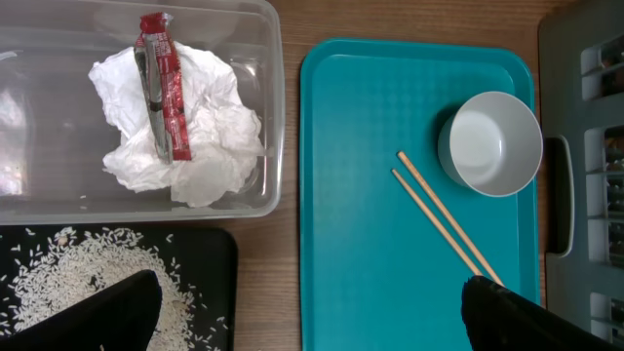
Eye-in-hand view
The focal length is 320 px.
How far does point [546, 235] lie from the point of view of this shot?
42.0 centimetres.
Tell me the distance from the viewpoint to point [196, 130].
31.9 centimetres.
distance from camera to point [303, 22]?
38.0 centimetres.
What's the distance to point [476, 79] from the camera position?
41.3 centimetres.
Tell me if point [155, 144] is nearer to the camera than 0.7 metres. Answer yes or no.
Yes.
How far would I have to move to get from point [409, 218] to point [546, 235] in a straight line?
19.8 centimetres.
